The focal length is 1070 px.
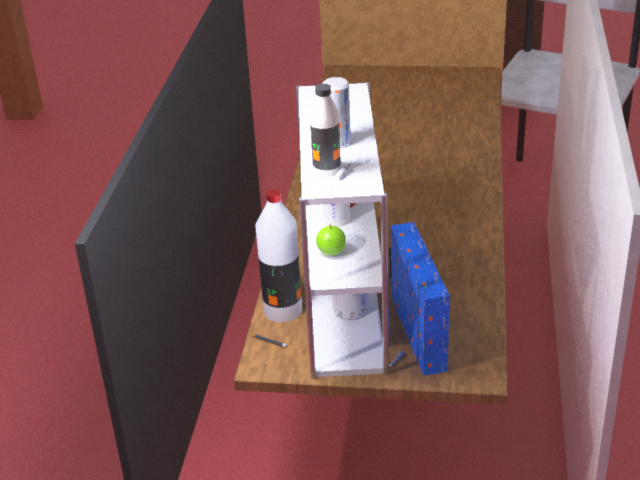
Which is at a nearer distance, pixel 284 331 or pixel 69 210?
pixel 284 331

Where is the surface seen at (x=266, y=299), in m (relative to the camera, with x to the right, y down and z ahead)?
(-0.119, 0.132, 2.362)

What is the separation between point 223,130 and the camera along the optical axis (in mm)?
3216

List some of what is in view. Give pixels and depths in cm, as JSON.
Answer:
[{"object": "box", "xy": [420, 298], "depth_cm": 213.4}]

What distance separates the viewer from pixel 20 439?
117.50 inches

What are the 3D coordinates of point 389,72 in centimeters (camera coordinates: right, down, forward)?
(22.3, -53.8, 342.2)

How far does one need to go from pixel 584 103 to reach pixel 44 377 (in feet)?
5.745

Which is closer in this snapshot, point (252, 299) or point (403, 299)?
point (403, 299)

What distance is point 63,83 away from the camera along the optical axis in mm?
4900

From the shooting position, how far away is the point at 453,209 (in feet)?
8.968

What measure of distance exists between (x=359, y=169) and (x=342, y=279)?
22.6 centimetres

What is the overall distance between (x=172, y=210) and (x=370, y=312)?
0.621m

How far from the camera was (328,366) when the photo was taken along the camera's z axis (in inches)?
87.65

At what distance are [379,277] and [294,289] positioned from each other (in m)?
0.287

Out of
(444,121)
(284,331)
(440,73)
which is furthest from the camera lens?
(440,73)

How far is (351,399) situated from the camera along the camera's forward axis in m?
3.060

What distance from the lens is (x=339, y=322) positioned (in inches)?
92.38

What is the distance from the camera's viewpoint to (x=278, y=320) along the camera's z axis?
93.64 inches
